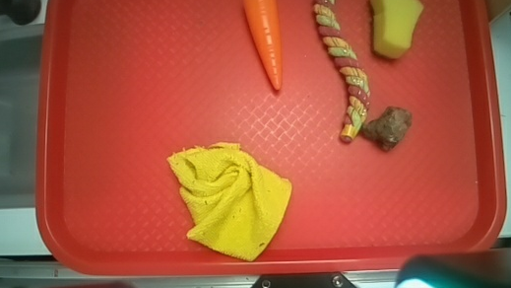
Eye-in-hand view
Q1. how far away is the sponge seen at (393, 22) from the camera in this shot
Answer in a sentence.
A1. Its depth is about 26.9 cm.

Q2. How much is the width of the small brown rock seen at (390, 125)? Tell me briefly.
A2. Just about 2.7 cm.

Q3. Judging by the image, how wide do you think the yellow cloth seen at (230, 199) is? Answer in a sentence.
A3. I'd put it at 10.2 cm.

